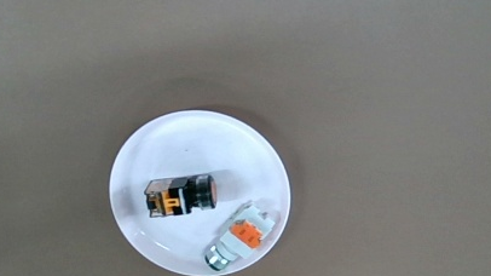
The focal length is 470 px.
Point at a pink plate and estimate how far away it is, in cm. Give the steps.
Location: (137, 212)
Opposite edges: (109, 194), (290, 194)
Size in pixels = 290 − 109 = 181 px
Actual size ≈ 18.5 cm
Distance = focal length × actual size ÷ size in pixels = 470 × 18.5 ÷ 181 = 48.0 cm
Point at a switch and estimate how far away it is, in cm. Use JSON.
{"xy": [178, 194], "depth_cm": 45.7}
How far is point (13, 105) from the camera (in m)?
0.463
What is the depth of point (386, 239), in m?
0.511
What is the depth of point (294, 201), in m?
0.497
